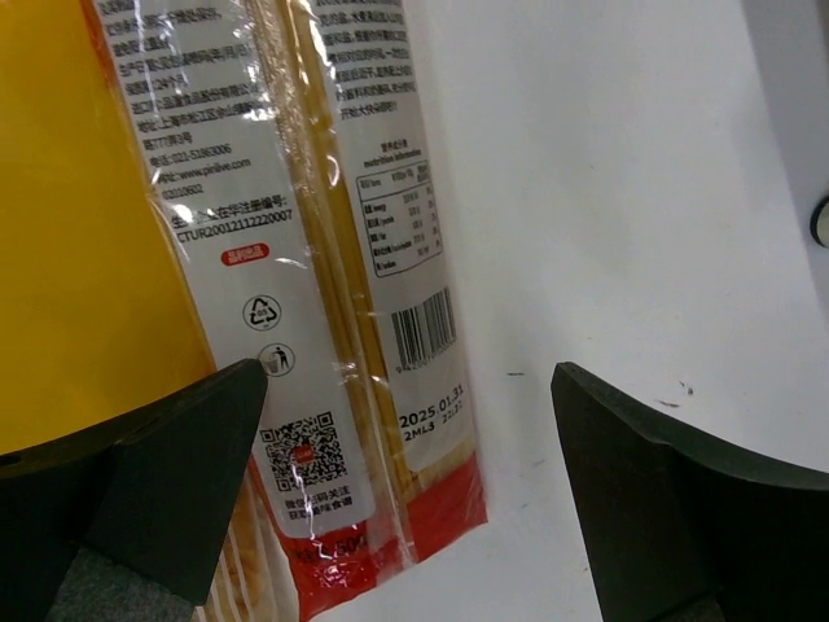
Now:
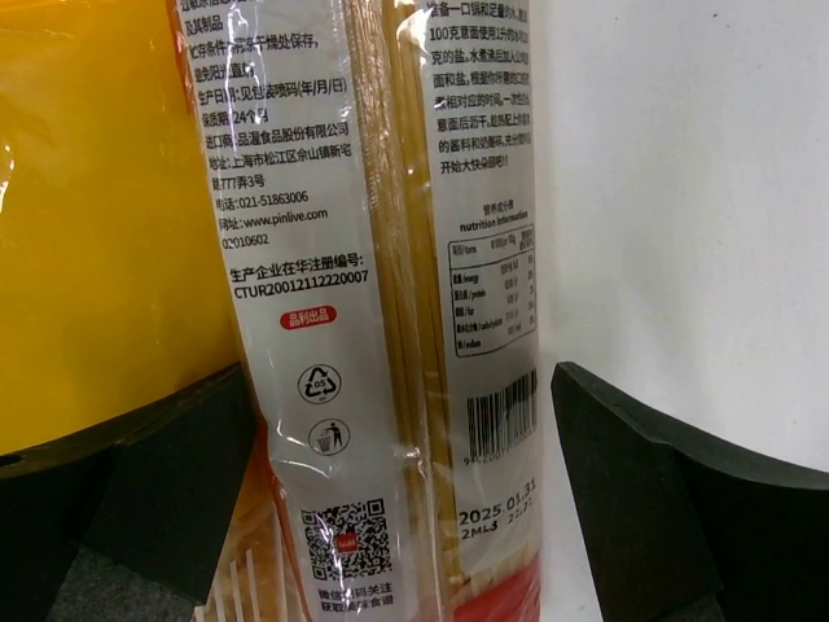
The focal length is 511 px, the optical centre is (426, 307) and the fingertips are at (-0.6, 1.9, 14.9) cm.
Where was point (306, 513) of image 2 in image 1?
[264, 432]
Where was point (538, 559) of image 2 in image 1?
[476, 457]
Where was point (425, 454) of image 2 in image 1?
[362, 367]
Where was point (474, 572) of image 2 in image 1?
[420, 469]
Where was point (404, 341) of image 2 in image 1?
[331, 269]
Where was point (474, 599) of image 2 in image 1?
[423, 493]
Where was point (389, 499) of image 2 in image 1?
[336, 411]
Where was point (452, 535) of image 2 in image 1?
[396, 438]
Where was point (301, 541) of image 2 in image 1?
[262, 457]
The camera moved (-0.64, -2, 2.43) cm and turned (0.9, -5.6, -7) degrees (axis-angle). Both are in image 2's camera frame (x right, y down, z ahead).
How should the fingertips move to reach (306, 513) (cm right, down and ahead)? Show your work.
Same point in image 1: (264, 432)
Lens distortion: small
Without the rotation = (264, 432) rotated by (-0.9, 5.6, 7) degrees = (303, 420)
Parallax in y = 420 - 513 = -93 px
Pixels from centre = 420 - 307 = 113 px
Depth = (focal length * move down - pixels from centre * move ahead) / parallax = (511 * (-2) - 113 * 2.43) / (-93) = (-1022 - 274.59) / (-93) = -1296.59 / (-93) = 13.9 cm
Right of the camera = (x - centre x) * depth / focal length = (306 - 426) * 13.9 / 511 = -3.3 cm
Down from the camera = (y - centre y) * depth / focal length = (513 - 307) * 13.9 / 511 = 5.6 cm
From the fingertips = (right, down, depth) - fingertips = (-3.3, 5.6, 13.9) - (-0.6, 1.9, 14.9) = (-2.7, 3.7, -1.0) cm
Between the fingers? maybe
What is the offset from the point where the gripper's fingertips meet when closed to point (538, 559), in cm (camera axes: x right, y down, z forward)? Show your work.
Same point in image 1: (476, 457)
Lens distortion: small
Without the rotation = (476, 457) rotated by (-0.9, 5.6, 7) degrees = (508, 476)
Parallax in y = 476 - 559 = -83 px
Pixels from centre = 476 - 307 = 169 px
Depth = (focal length * move down - pixels from centre * move ahead) / parallax = (511 * (-2) - 169 * 2.43) / (-83) = (-1022 - 410.67) / (-83) = -1432.67 / (-83) = 17.3 cm
Right of the camera = (x - centre x) * depth / focal length = (538 - 426) * 17.3 / 511 = 3.8 cm
Down from the camera = (y - centre y) * depth / focal length = (559 - 307) * 17.3 / 511 = 8.5 cm
From the fingertips = (right, down, depth) - fingertips = (3.8, 8.5, 17.3) - (-0.6, 1.9, 14.9) = (4.4, 6.6, 2.4) cm
Between the fingers? no
